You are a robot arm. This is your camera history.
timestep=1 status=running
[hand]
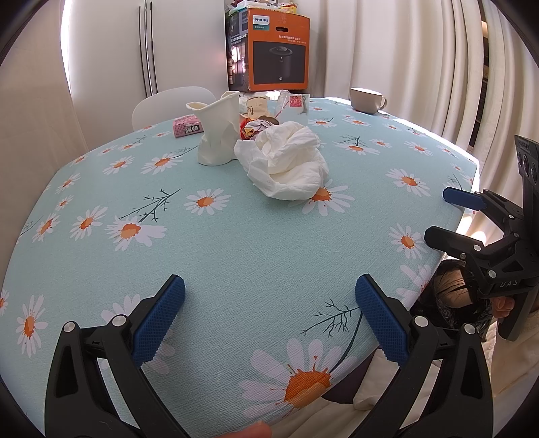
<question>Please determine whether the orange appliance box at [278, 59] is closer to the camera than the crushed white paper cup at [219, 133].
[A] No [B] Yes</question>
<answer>A</answer>
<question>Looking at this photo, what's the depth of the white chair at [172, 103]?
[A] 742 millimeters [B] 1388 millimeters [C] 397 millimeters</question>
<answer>A</answer>
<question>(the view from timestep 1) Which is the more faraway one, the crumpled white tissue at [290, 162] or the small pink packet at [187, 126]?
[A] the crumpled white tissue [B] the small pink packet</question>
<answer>B</answer>
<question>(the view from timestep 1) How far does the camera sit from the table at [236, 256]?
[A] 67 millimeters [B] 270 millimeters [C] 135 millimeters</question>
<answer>C</answer>
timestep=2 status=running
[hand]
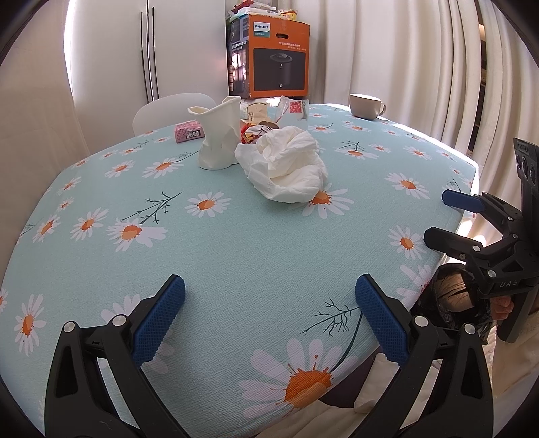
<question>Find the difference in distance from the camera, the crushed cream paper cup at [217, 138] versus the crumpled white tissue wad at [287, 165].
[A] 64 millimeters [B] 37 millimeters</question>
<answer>B</answer>
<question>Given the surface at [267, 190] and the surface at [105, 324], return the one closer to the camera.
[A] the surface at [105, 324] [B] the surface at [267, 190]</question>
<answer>A</answer>
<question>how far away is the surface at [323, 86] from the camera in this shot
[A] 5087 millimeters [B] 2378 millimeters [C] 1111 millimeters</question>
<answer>C</answer>
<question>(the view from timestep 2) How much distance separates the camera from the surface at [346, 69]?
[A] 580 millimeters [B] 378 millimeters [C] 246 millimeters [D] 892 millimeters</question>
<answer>D</answer>
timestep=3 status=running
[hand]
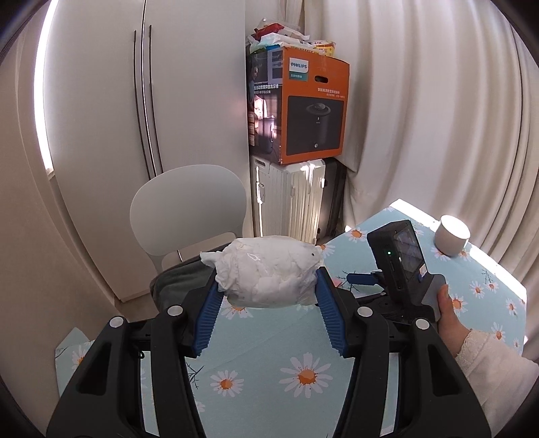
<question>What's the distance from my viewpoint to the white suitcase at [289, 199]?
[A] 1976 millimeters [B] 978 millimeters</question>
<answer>B</answer>
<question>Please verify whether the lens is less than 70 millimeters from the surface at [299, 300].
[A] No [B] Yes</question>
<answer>A</answer>
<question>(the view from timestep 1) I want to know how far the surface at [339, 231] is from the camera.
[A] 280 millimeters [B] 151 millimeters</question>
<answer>B</answer>
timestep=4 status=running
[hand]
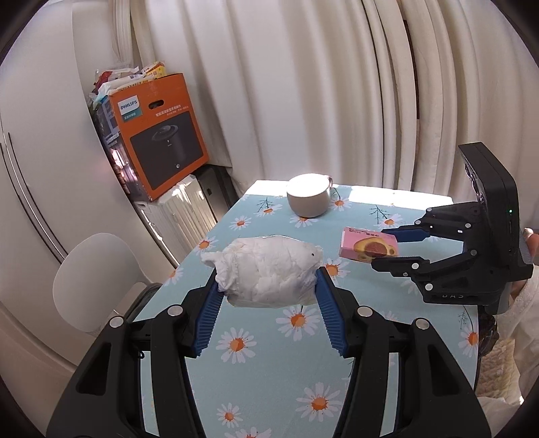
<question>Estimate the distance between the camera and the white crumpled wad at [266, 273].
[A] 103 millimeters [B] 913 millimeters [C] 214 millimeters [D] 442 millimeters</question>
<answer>A</answer>
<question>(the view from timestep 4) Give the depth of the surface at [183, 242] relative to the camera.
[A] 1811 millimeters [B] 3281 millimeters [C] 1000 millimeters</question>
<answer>C</answer>
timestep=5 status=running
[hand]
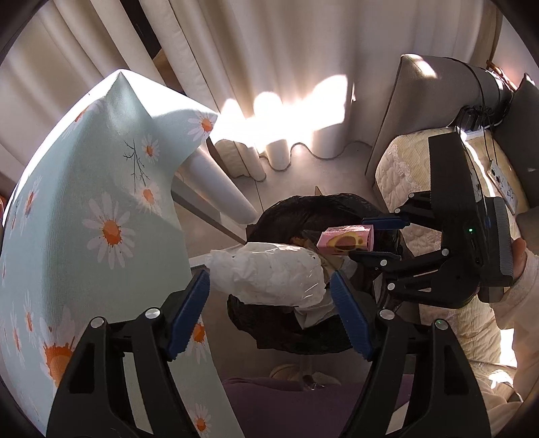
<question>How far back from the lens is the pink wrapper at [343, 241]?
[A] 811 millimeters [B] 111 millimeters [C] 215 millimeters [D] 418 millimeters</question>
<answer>C</answer>
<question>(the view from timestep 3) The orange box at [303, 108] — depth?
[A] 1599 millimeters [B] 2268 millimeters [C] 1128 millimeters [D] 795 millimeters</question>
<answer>D</answer>
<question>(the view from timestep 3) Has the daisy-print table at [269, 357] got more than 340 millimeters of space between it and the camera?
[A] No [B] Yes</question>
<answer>A</answer>
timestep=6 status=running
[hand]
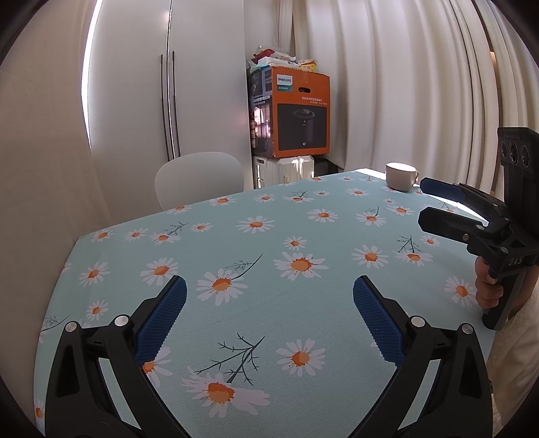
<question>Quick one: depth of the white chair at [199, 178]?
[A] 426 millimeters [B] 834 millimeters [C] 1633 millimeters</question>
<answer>B</answer>
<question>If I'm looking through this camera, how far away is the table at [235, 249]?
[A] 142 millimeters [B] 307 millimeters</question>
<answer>B</answer>
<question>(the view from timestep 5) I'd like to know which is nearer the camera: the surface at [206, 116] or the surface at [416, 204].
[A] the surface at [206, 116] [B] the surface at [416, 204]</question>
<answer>B</answer>
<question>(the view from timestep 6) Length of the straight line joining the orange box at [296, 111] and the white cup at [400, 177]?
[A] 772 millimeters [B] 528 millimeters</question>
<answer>A</answer>
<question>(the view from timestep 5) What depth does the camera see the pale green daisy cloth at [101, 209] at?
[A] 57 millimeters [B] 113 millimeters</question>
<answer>B</answer>
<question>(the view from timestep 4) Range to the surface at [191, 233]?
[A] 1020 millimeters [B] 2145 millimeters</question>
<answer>A</answer>
